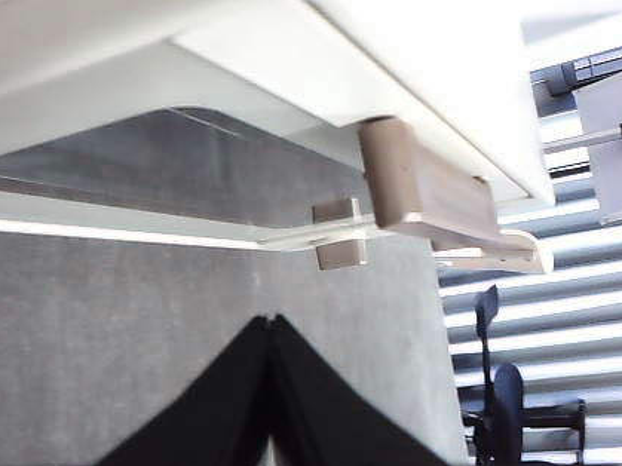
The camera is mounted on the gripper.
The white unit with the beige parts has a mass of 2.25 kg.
Query: The beige handle located at (x=423, y=202) is less than 36 centimetres from camera, true?
Result: Yep.
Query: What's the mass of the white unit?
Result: 2.25 kg
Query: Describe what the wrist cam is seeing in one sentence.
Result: A tilted close-up of a white appliance-like unit with beige handle-like parts above a grey surface, with dark gripper fingers at the bottom and bright horizontal slats on the right.
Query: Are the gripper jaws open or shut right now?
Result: The dark jaws at the bottom edge look closed, with their tips together.
Query: Determine the additional camera distance of pixel (x=403, y=404) over pixel (x=340, y=417). No need to be exact. Answer in a sentence.
Result: My estimate is 65 centimetres.
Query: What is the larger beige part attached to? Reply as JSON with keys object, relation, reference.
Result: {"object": "larger beige handle-like part", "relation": "on", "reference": "edge of the white unit"}
